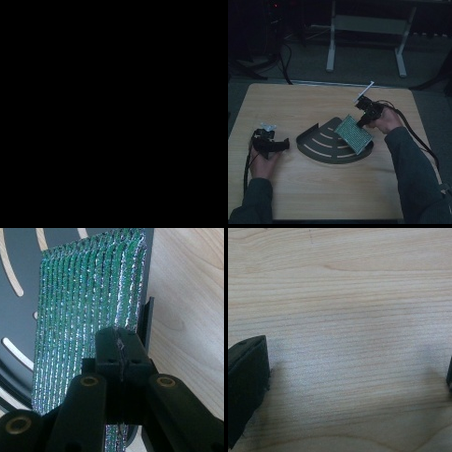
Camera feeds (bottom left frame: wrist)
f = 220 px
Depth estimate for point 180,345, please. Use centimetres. 20.6
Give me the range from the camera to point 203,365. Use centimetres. 20.6
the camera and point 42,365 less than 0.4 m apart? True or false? True.
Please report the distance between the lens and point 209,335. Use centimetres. 20.6
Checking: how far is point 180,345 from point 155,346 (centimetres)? 2.3
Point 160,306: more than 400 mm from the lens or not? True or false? False.
